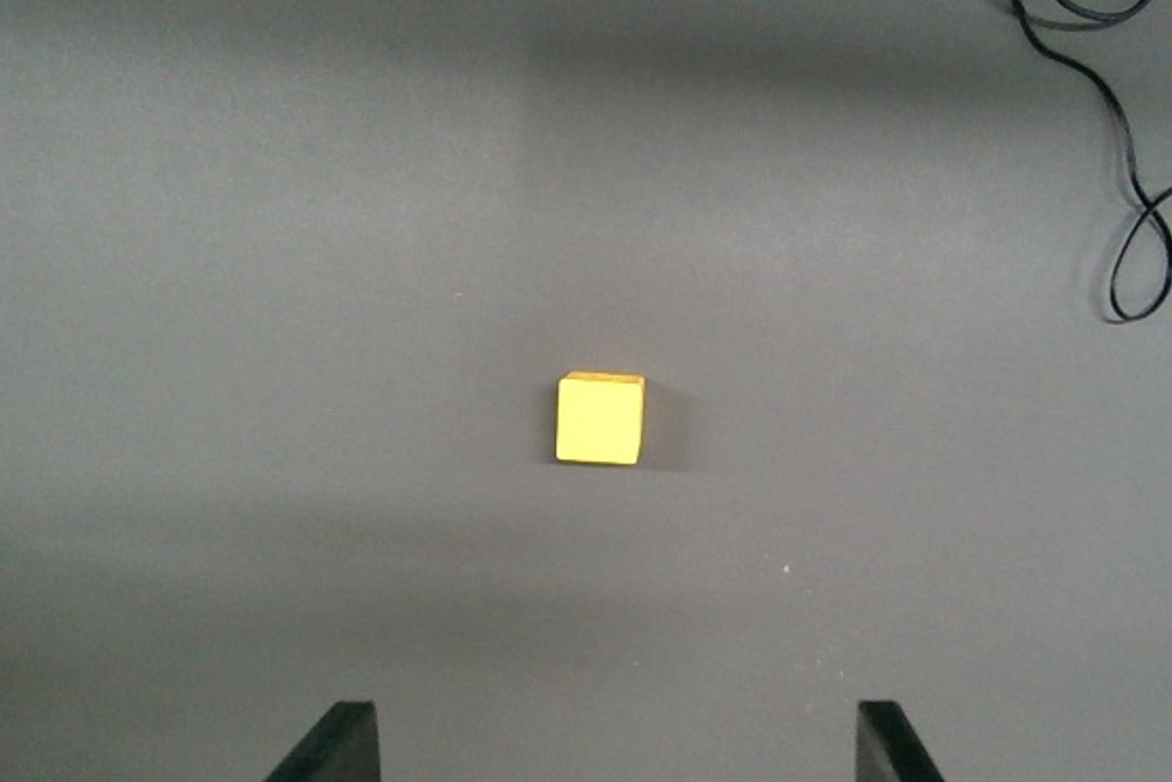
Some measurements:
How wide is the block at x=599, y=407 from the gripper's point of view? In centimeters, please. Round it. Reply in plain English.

For the block at x=599, y=407, the width is 5 cm.

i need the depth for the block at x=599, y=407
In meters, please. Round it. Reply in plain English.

The range from the camera to the block at x=599, y=407 is 0.50 m.

